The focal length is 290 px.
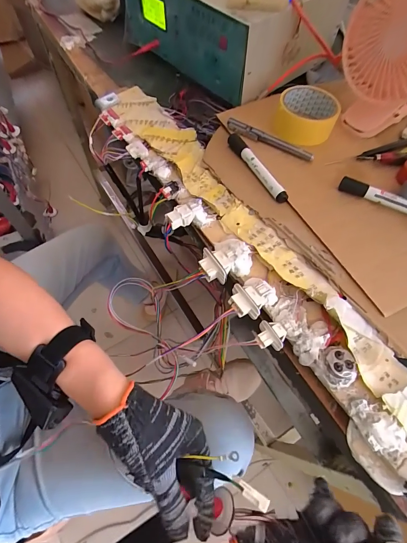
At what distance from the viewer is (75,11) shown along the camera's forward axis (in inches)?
26.86

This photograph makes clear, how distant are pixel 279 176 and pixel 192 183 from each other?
0.129 m

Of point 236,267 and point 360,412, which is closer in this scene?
point 360,412

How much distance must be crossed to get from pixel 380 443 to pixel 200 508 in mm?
172

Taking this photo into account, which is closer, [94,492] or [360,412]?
[360,412]

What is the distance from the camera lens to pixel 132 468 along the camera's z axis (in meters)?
0.256

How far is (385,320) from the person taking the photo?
313 mm

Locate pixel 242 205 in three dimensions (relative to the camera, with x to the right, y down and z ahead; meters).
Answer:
(0.051, -0.087, 0.383)

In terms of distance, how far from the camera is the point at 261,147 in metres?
0.443

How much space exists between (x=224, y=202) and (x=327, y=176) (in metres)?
0.163

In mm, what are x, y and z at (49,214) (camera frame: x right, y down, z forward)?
(-521, -195, 990)

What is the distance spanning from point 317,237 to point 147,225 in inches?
12.27

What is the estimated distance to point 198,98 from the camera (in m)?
0.523

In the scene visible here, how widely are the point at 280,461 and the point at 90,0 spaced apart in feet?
3.849

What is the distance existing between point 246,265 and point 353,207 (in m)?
0.175

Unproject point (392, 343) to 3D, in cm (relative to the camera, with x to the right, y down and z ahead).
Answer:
(19.7, 7.5, 30.4)

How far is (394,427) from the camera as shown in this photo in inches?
10.37

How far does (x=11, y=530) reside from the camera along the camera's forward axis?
15.70 inches

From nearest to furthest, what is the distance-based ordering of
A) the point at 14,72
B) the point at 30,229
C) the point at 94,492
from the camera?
the point at 94,492, the point at 30,229, the point at 14,72

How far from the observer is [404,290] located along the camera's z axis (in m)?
0.330

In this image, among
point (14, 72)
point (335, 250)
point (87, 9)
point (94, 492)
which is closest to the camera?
point (335, 250)

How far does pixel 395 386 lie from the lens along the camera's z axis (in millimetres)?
283

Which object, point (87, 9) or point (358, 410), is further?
point (87, 9)
